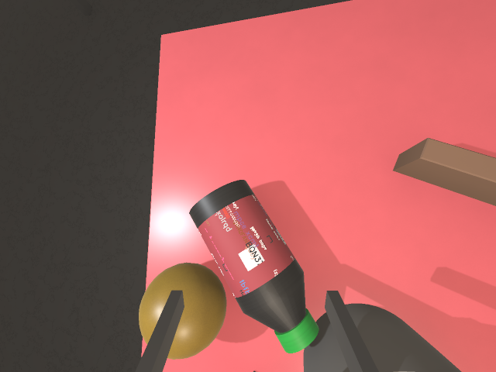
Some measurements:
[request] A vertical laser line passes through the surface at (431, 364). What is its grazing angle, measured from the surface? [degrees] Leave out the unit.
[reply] 0
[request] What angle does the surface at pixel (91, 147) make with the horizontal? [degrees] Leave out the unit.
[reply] 0
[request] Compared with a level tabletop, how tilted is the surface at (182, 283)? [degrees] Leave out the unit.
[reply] 50
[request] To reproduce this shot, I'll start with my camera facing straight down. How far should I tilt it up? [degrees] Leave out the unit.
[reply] 14
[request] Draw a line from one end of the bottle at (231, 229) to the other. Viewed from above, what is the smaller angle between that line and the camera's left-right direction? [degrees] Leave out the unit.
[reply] 58
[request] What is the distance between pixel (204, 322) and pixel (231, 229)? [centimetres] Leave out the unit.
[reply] 6.6
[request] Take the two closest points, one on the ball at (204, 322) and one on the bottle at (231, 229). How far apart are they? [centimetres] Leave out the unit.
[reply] 0.7
